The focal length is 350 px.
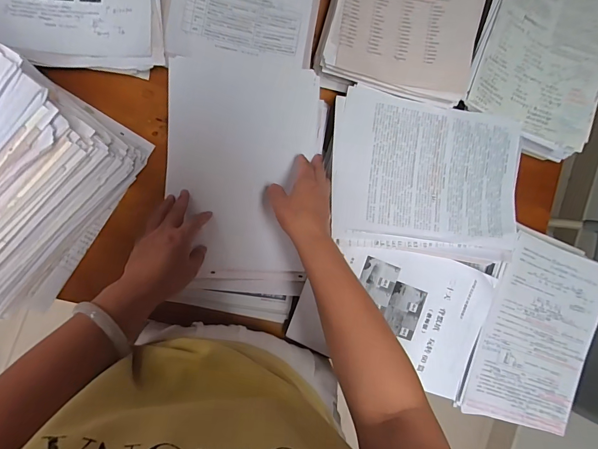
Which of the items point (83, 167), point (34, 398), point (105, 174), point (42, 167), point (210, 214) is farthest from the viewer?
point (210, 214)

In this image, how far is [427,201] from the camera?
1.753ft

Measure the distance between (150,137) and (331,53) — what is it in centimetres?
30.5

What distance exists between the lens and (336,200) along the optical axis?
0.51 m

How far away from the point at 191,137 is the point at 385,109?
0.29 m

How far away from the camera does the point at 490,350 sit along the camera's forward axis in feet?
1.87

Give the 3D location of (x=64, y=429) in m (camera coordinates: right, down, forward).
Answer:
(-0.161, 0.141, 0.240)

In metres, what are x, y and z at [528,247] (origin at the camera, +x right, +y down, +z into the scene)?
(0.384, 0.039, 0.572)

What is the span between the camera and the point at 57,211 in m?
0.42

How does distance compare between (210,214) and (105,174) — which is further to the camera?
(210,214)

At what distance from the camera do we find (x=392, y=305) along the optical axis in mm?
530

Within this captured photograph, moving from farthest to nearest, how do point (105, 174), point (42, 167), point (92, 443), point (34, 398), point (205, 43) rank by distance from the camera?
point (205, 43) > point (105, 174) > point (42, 167) > point (34, 398) > point (92, 443)

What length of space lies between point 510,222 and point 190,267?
0.49 meters

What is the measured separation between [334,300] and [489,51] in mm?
485

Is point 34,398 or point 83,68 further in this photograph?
point 83,68

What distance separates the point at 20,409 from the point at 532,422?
72.2 cm

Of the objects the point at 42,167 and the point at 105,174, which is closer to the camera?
the point at 42,167

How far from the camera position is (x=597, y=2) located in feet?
1.88

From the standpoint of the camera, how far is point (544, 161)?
67.7 cm

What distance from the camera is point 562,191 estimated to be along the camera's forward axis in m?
1.50

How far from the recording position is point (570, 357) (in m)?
0.60

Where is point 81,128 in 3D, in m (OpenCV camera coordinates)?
(-0.237, -0.105, 0.387)

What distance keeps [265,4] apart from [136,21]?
7.74 inches
